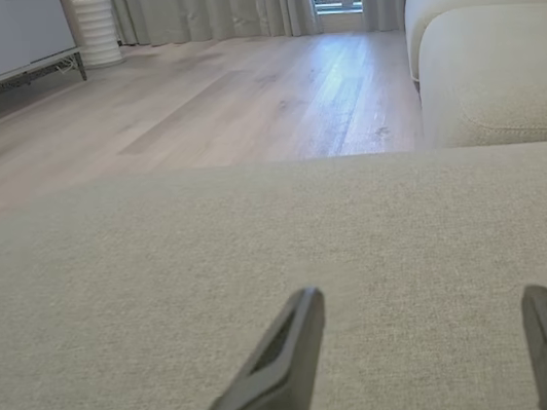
The surface at (416, 227) has a depth from the camera of 29cm.
The z-distance from the camera to the surface at (530, 153) is 38cm.
Of the surface at (232, 230) and the surface at (384, 396), the one with the larger depth is the surface at (232, 230).
The surface at (19, 50) lies at roughly 257cm from the camera.
